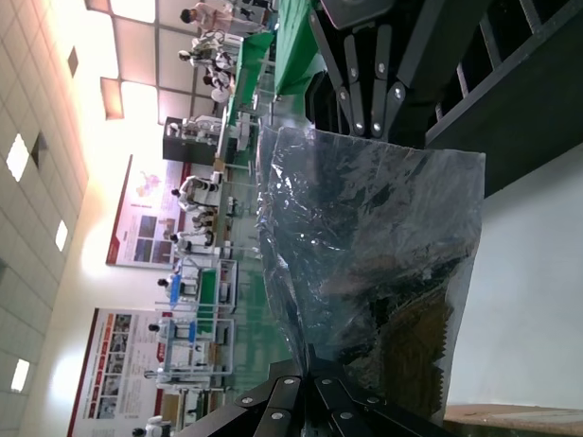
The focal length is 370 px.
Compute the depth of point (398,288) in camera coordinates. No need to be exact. Roughly 18 cm from the viewpoint.
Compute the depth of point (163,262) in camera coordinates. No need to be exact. Roughly 732 cm from the viewpoint.
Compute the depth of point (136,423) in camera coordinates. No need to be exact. Roughly 622 cm from the viewpoint.
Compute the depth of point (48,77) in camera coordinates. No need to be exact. Roughly 544 cm from the viewpoint.
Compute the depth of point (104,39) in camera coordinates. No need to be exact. Roughly 667 cm from the viewpoint.
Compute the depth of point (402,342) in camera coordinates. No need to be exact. Roughly 18 cm from the viewpoint.
